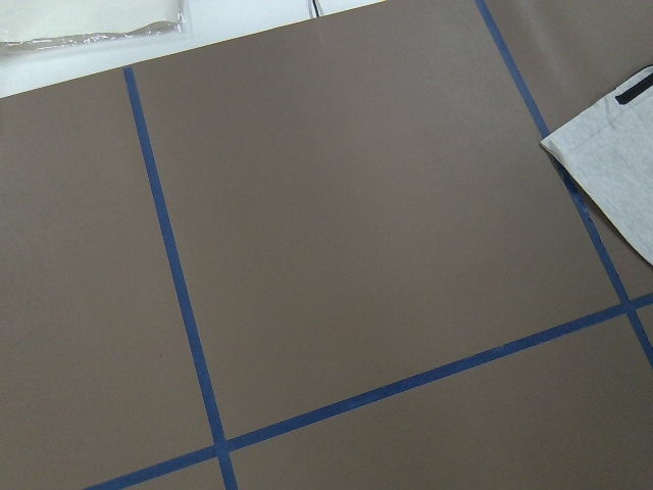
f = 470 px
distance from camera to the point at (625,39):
21 in
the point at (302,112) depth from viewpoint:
19 in
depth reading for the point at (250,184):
19 in
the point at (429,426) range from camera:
16 in
